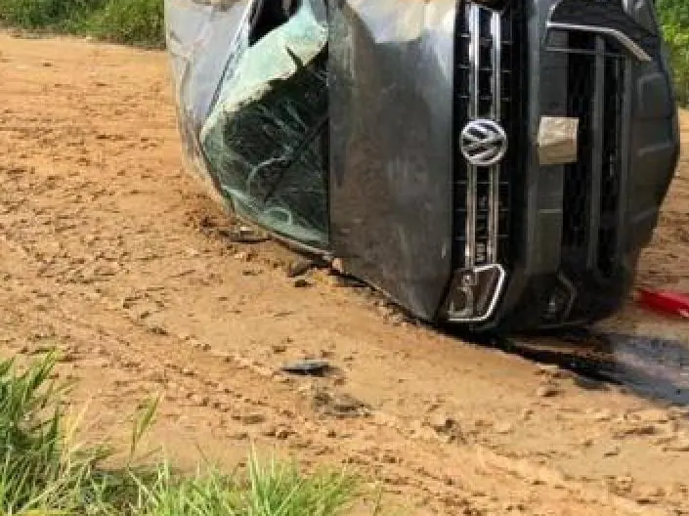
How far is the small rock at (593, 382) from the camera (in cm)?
448.8
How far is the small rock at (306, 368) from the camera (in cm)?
446.1
